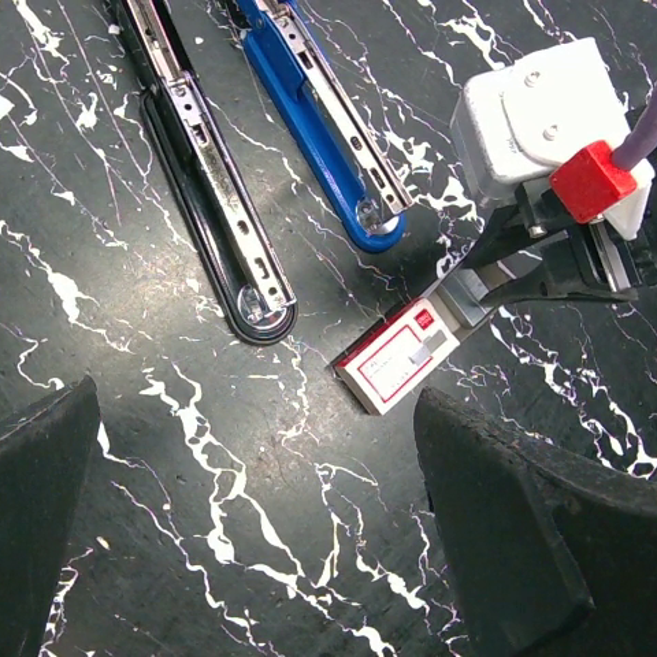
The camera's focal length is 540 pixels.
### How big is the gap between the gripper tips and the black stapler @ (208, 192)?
17.0 centimeters

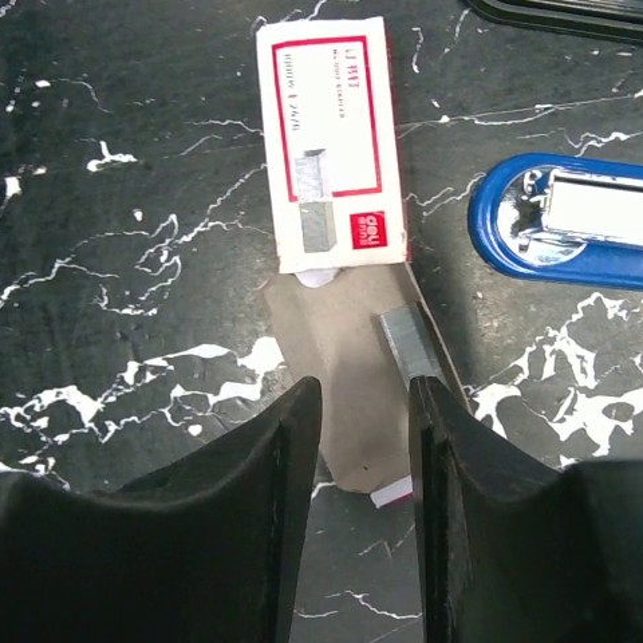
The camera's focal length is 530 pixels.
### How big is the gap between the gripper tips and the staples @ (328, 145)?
6.8 centimeters

